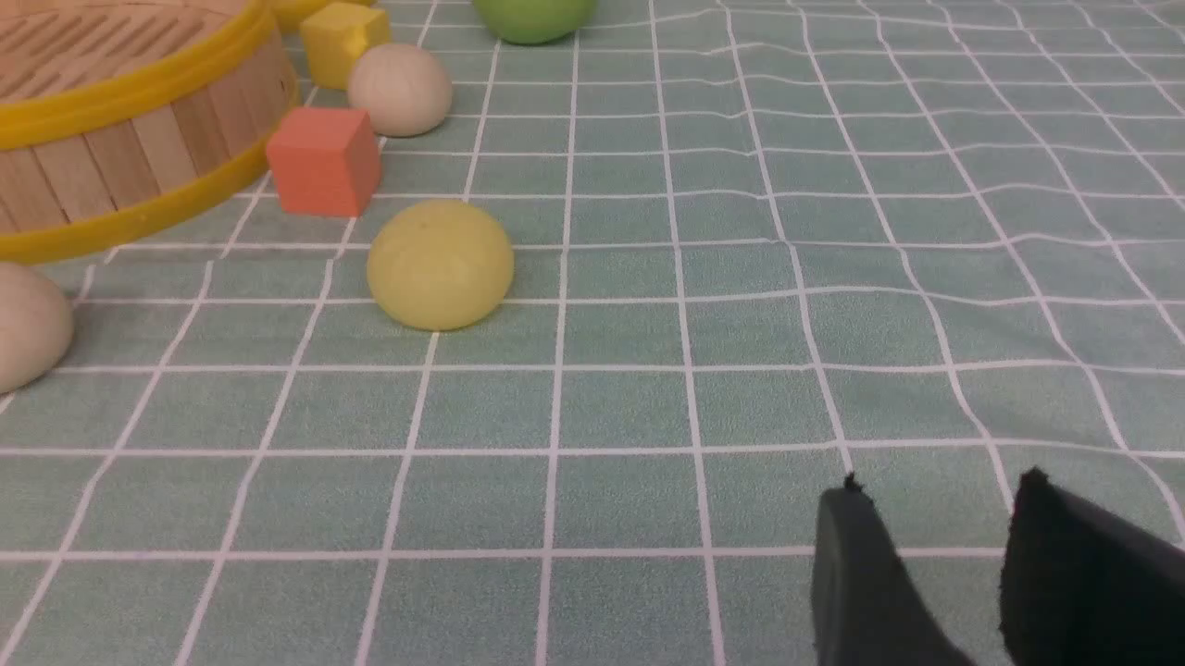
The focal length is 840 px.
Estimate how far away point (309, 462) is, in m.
0.275
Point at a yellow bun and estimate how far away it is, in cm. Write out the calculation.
Position in the image: (440, 264)
Endpoints: (367, 265), (514, 265)
Apparent size = 514 - 367 = 147 px
Actual size ≈ 5.5 cm
Distance from the camera = focal length × actual size / apparent size = 840 × 5.5 / 147 = 31.4 cm
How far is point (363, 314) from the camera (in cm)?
32.9
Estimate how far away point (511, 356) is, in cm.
30.9
